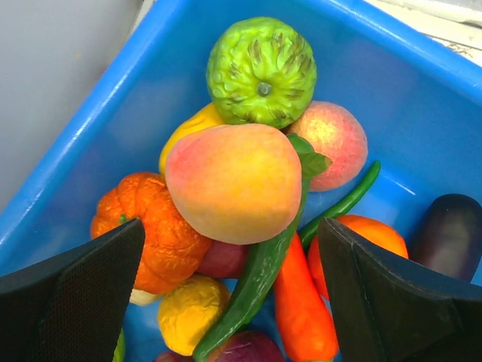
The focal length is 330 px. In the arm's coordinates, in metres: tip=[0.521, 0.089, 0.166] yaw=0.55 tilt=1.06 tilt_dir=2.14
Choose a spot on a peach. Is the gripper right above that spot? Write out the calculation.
Peach: at (233, 181)
Going straight down, the gripper lands at: (232, 227)
Gap right in the image ≈ 0.001 m
Gap up in the image ≈ 0.022 m
Image right, in the arm's axes = (cos(yaw), sin(yaw)) = (cos(0.55), sin(0.55)) = (0.853, 0.523)
Image up, in the arm's axes = (-sin(yaw), cos(yaw)) = (-0.523, 0.853)
Move = gap right × image right + gap up × image up = 0.001 × (0.853, 0.523) + 0.022 × (-0.523, 0.853) = (-0.011, 0.019) m
New position = tip + move = (0.521, 0.089) + (-0.011, 0.019) = (0.510, 0.108) m
Distance to move = √((-0.011)² + 0.019²) = 0.022 m
Lined up (within 0.02 m)? 0.022 ≥ 0.02, so no
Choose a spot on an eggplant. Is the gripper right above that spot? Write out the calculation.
Eggplant: at (451, 234)
Going straight down, the gripper lands at: (232, 227)
Gap right in the image ≈ 0.159 m
Gap up in the image ≈ 0.000 m
Image right, in the arm's axes = (cos(yaw), sin(yaw)) = (cos(0.55), sin(0.55)) = (0.853, 0.523)
Image up, in the arm's axes = (-sin(yaw), cos(yaw)) = (-0.523, 0.853)
Move = gap right × image right + gap up × image up = 0.159 × (0.853, 0.523) + 0.000 × (-0.523, 0.853) = (0.136, 0.083) m
New position = tip + move = (0.521, 0.089) + (0.136, 0.083) = (0.657, 0.172) m
Distance to move = √(0.136² + 0.083²) = 0.159 m
Lined up (within 0.02 m)? 0.159 ≥ 0.02, so no
